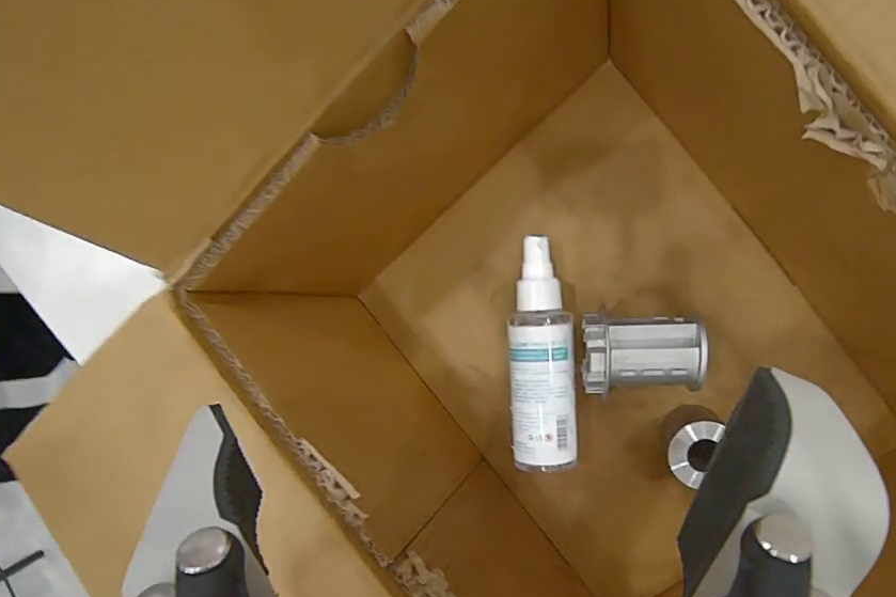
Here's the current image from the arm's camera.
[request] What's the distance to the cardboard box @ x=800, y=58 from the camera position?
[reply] around 6.1 inches
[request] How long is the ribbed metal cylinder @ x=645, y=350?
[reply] around 2.7 inches
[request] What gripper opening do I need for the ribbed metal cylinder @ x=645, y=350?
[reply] around 1.4 inches
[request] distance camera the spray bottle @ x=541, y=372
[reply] around 11.7 inches
